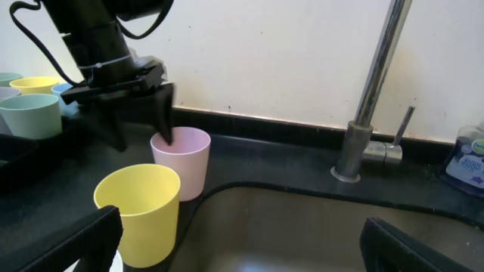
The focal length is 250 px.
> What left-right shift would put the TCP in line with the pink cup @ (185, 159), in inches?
Left 2.9 in.
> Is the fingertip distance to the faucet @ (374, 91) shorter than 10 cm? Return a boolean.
False
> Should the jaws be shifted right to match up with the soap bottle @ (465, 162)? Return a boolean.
True
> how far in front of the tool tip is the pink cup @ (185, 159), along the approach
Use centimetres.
14.9 cm.
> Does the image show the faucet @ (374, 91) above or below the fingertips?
Above.
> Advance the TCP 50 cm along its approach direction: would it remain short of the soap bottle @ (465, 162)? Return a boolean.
False
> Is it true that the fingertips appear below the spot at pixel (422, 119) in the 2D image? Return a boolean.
True.
